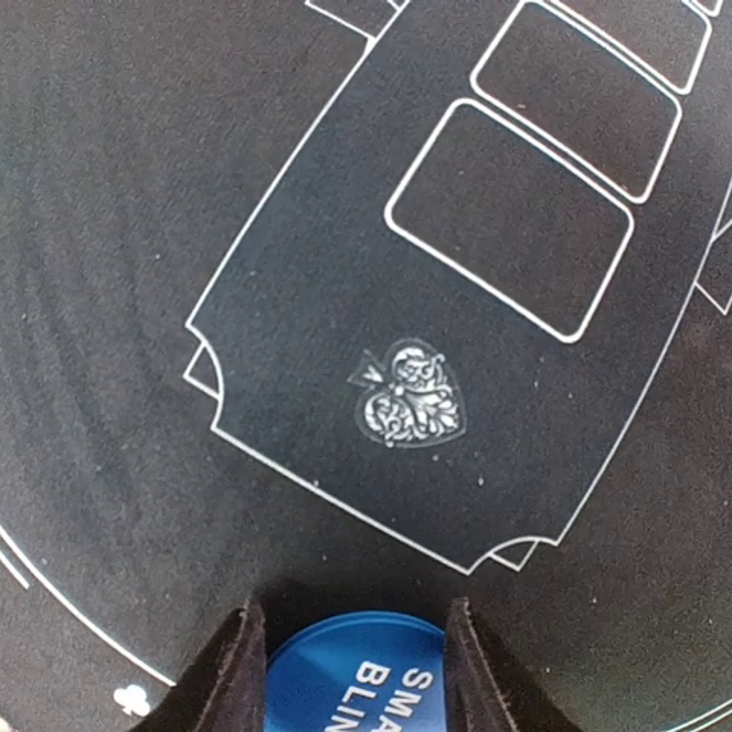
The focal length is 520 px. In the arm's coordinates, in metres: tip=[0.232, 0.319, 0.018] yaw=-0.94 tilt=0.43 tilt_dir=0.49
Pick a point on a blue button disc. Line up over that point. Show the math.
Blue button disc: pixel (362, 671)
Where the gripper would land: (355, 632)
Gap right in the picture ≈ 0.001 m
Gap up in the picture ≈ -0.009 m
Picture right, in the arm's axes = (cos(yaw), sin(yaw)) = (cos(-0.94), sin(-0.94)) = (0.590, -0.808)
Picture up, in the arm's axes = (-sin(yaw), cos(yaw)) = (0.808, 0.590)
Move = gap right × picture right + gap up × picture up = 0.001 × (0.590, -0.808) + (-0.009) × (0.808, 0.590) = (-0.007, -0.006) m
New position = tip + move = (0.232, 0.319) + (-0.007, -0.006) = (0.225, 0.313) m
Length of the move = √((-0.007)² + (-0.006)²) = 0.009 m
Already lined up (within 0.02 m)? 0.009 < 0.02, so yes
